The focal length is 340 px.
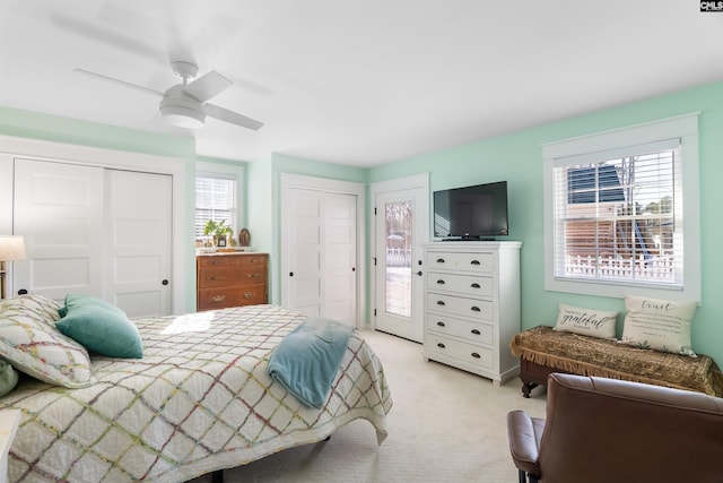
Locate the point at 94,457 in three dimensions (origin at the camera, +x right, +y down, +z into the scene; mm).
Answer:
(-1078, 871, 1392)

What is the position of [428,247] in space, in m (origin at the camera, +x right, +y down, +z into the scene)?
(0.75, 0.06, 3.85)

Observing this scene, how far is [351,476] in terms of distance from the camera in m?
1.98

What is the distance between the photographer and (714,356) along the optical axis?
249 centimetres

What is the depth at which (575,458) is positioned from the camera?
1102mm

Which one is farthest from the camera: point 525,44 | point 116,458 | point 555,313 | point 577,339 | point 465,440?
point 555,313

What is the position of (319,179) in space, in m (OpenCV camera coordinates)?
(-0.59, -0.87, 4.81)

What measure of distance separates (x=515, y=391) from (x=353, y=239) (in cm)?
297

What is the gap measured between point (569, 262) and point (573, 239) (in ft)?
0.75

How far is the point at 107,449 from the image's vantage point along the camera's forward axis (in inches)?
55.9

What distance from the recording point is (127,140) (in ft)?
11.1

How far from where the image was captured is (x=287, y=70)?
227 centimetres

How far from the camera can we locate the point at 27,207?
9.65 ft

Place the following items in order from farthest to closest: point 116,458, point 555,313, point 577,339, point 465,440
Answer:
point 555,313 > point 577,339 > point 465,440 > point 116,458

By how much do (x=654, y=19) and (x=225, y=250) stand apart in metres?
4.40

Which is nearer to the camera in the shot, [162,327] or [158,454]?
[158,454]

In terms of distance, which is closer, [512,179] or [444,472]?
[444,472]

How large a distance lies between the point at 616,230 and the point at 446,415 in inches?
84.5

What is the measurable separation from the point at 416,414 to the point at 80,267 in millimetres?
3257

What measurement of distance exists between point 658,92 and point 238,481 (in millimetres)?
3926

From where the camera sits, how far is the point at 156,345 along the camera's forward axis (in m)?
2.08

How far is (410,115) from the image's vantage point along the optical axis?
3.14 meters
